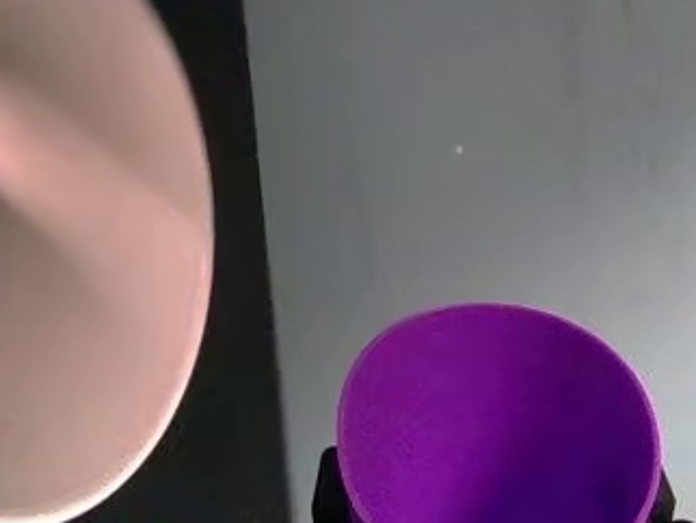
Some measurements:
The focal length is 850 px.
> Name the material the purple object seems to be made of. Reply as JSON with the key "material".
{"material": "plastic"}
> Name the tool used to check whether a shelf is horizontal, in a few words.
A spirit level
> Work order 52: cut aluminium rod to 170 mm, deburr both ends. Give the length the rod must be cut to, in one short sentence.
The rod must be cut to 170 mm.
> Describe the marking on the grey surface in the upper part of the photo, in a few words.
A tiny pale speck
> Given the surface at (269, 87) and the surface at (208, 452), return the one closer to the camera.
That would be the surface at (208, 452).
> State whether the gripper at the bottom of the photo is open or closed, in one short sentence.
The gripper is partly open, with its jaws on either side of a purple object.
